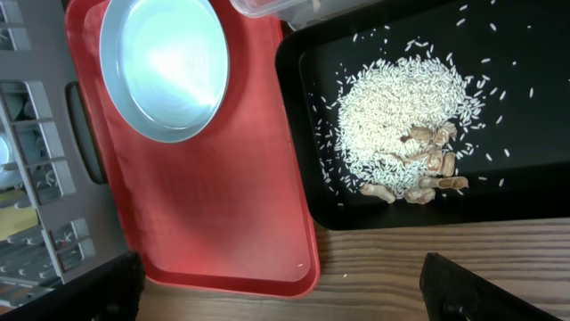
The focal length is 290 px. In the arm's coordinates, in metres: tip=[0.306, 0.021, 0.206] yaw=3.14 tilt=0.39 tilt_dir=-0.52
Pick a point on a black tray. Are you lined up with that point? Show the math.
Black tray: pixel (531, 133)
Where the gripper would land: (354, 147)
Offset right in the image ~ 0.141 m
Offset up in the image ~ 0.022 m
Image right, in the arm's axes = (cos(yaw), sin(yaw)) = (cos(3.14), sin(3.14)) = (-1.000, 0.002)
Image up, in the arm's axes = (-sin(yaw), cos(yaw)) = (-0.002, -1.000)
Move = offset right * image right + offset up * image up = 0.141 * (-1.000, 0.002) + 0.022 * (-0.002, -1.000) = (-0.141, -0.022) m
New position = tip + move = (0.306, 0.021) + (-0.141, -0.022) = (0.165, -0.001) m
Length of the move = sqrt((-0.141)**2 + (-0.022)**2) = 0.143 m
Lined up (within 0.02 m)? 0.143 >= 0.02, so no
